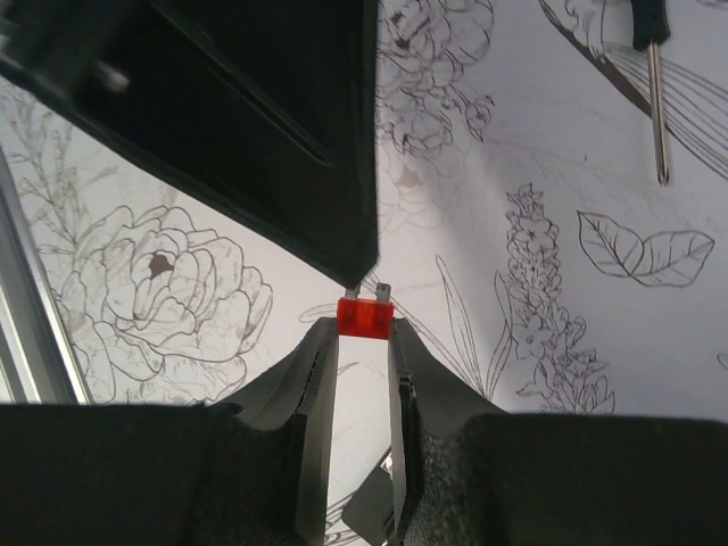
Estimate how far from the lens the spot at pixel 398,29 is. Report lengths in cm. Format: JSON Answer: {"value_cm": 25.1}
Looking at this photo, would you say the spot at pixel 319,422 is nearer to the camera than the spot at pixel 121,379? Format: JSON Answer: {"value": true}
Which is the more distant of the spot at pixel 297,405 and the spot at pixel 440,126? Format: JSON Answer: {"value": "spot at pixel 440,126"}
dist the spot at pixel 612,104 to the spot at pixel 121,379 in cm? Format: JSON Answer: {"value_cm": 31.6}
